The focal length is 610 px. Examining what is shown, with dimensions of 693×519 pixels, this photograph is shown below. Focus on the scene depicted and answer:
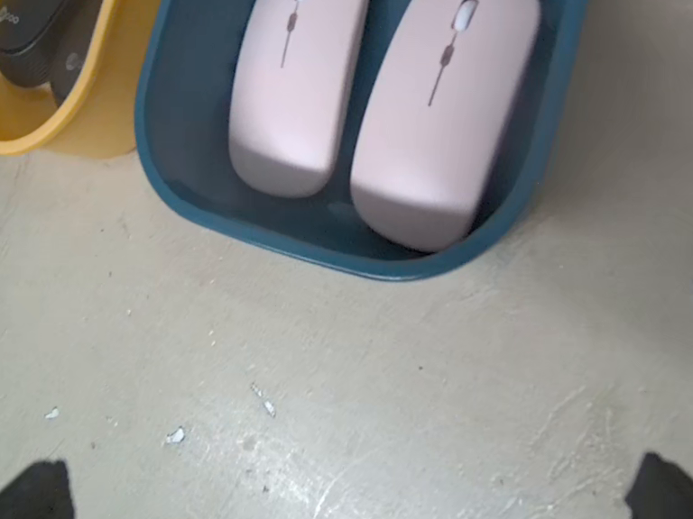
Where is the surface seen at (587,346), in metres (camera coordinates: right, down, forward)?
(0.089, 0.028, 0.231)

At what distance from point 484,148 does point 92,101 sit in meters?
0.174

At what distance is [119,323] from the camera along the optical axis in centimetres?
32.1

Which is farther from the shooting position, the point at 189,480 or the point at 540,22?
the point at 189,480

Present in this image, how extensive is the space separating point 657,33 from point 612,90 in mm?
26

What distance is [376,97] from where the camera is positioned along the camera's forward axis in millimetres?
245

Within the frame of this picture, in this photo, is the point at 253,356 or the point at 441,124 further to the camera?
the point at 253,356

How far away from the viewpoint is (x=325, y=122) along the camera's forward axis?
25.7 cm

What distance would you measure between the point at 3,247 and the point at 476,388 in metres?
0.284

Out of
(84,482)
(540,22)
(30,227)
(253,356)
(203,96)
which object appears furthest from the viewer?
(30,227)

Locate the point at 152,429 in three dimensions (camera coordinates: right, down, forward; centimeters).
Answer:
(-9.3, 7.3, 30.6)

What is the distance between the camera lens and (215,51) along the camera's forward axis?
26.7 cm

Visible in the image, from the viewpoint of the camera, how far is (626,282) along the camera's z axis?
0.227 m

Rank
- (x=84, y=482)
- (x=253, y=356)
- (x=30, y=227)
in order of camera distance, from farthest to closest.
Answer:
(x=30, y=227), (x=84, y=482), (x=253, y=356)

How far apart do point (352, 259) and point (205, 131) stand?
11.3cm

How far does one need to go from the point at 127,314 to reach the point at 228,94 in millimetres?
120

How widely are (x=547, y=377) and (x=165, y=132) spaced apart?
176mm

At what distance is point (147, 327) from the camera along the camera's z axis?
313 mm

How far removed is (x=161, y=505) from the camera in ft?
0.984

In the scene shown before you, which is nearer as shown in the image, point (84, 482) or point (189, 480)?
point (189, 480)

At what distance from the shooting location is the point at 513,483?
0.238 meters

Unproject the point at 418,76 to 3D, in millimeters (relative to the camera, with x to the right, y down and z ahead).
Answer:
(29, -69, 235)

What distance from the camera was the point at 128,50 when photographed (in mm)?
276
